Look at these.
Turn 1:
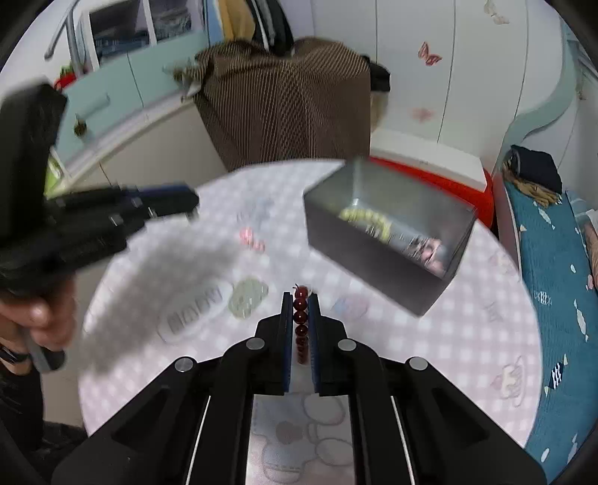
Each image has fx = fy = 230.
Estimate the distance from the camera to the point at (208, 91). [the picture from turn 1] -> 0.667 m
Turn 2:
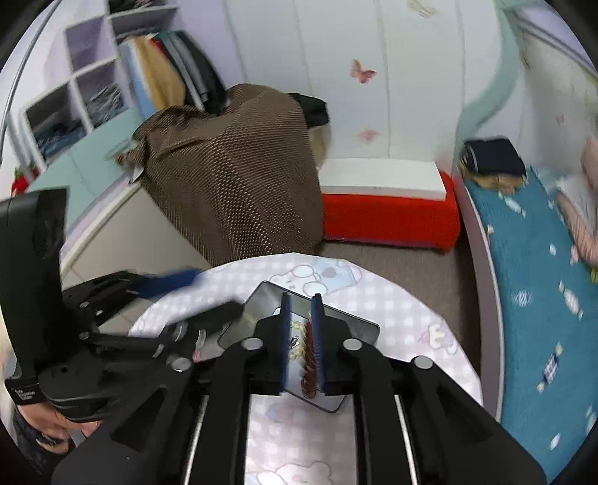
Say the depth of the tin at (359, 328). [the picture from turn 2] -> 0.203 m
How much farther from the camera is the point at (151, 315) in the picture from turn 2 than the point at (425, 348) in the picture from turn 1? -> 0.180 m
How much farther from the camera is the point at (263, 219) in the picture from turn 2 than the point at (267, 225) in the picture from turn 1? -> 0.410 m
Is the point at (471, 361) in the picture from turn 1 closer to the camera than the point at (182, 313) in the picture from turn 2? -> yes
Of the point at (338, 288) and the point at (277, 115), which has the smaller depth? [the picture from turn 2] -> the point at (338, 288)
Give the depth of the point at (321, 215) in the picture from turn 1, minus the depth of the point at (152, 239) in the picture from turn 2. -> -0.618 m
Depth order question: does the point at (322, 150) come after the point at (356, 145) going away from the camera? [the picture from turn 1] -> no
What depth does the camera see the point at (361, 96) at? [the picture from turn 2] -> 0.962 m
